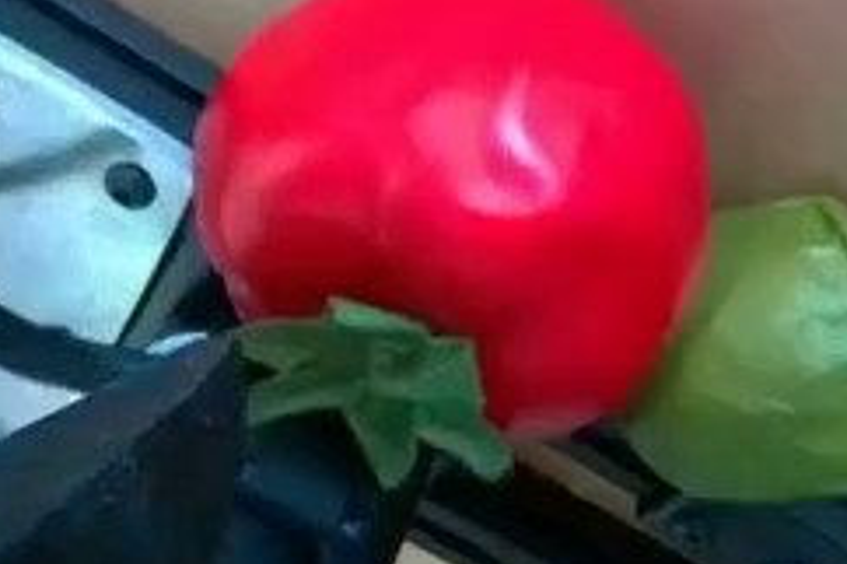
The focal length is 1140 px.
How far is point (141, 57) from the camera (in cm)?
19.7
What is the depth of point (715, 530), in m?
0.221
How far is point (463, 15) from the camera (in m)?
0.143
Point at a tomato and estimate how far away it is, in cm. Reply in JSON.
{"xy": [453, 141], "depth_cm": 13.7}
